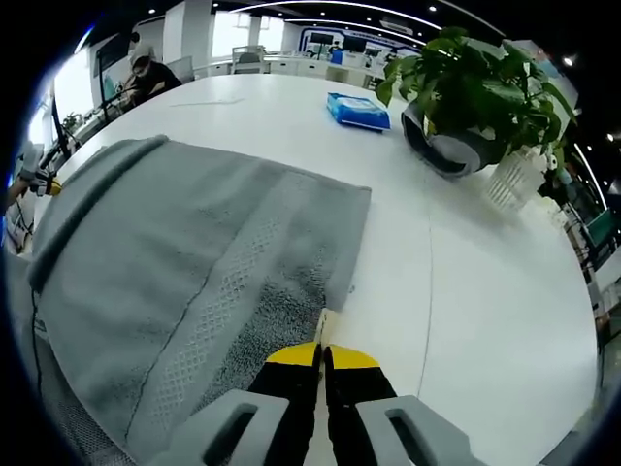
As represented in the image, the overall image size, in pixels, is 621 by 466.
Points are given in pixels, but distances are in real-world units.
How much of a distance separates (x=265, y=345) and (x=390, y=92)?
0.49 meters

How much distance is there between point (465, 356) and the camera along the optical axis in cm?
12.0

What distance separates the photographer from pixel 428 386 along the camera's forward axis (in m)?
0.11

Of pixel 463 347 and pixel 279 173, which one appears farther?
pixel 279 173

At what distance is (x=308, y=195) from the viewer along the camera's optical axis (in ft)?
0.63

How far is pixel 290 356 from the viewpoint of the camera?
87mm

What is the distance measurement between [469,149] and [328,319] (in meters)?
0.31

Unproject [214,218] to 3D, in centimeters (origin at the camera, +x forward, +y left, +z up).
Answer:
(16.2, 9.2, 2.5)

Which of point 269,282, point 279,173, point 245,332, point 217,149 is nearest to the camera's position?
point 245,332

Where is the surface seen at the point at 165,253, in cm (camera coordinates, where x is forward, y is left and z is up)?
(13.3, 12.6, -0.6)

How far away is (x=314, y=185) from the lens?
0.20m

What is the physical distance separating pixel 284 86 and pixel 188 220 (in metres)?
0.65

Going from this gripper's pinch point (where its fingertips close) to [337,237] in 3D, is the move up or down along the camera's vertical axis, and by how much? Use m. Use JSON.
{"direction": "up", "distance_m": 0.063}

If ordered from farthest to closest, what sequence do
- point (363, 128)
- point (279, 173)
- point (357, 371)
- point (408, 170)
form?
point (363, 128) → point (408, 170) → point (279, 173) → point (357, 371)

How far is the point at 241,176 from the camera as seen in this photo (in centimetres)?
20.0

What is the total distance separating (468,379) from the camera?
0.353ft

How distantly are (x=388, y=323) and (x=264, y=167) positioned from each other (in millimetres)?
200

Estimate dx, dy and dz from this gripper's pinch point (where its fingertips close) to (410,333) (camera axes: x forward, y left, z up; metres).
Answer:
(0.002, -0.055, -0.008)

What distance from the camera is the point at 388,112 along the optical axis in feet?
1.62

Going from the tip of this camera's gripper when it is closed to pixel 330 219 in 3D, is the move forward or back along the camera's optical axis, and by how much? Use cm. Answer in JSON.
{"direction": "forward", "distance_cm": 4.9}

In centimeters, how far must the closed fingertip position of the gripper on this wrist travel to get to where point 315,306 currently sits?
2.2

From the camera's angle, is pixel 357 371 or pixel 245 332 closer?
pixel 357 371

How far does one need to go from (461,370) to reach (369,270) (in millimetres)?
119

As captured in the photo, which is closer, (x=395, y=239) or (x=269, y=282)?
(x=269, y=282)

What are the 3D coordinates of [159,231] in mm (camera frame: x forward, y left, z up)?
(144, 145, 14)

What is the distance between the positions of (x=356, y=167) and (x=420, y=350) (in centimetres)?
21.8

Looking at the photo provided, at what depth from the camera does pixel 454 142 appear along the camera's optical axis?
0.766 feet
